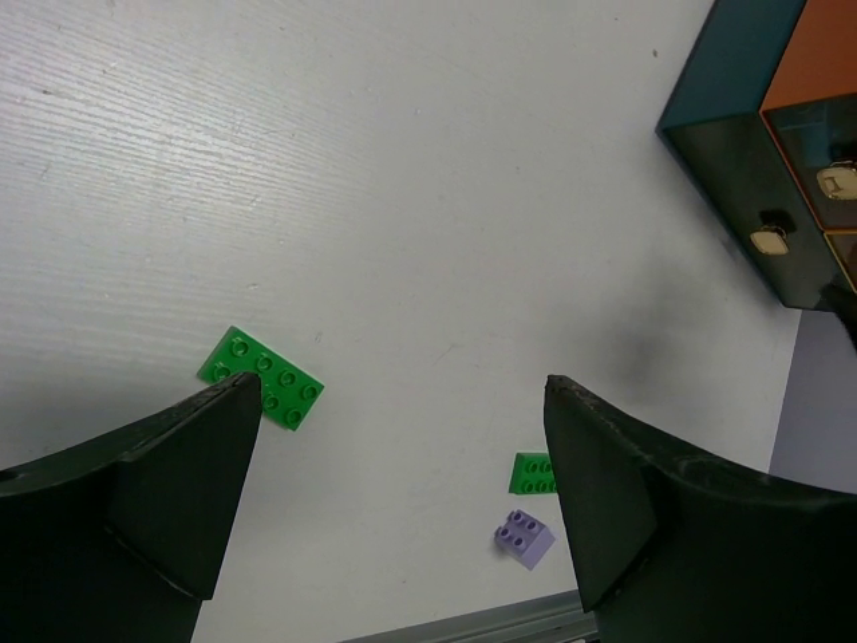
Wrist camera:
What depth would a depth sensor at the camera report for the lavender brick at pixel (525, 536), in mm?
403 mm
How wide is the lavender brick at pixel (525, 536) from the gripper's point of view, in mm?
35 mm
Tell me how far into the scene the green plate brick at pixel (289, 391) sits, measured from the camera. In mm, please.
298 mm
